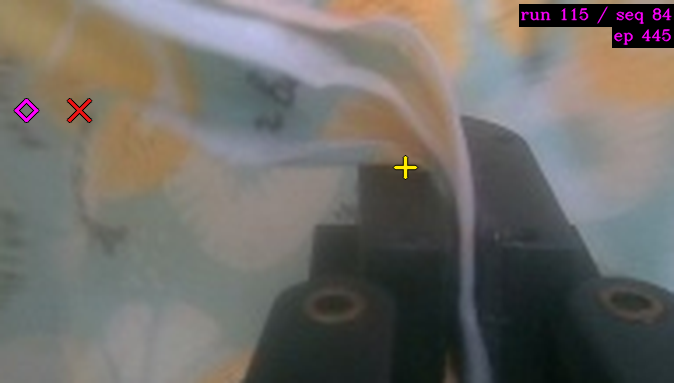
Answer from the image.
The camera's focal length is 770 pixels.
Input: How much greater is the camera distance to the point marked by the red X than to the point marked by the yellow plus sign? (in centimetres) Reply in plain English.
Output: The front-to-back separation from the point marked by the yellow plus sign back to the point marked by the red X is 5 centimetres.
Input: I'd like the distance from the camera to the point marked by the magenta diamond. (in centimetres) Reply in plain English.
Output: Relative to the camera, the point marked by the magenta diamond sits at a depth of 15 centimetres.
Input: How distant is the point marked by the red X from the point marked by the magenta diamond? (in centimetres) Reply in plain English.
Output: The real-world distance between the point marked by the magenta diamond and the point marked by the red X is approximately 1 centimetre.
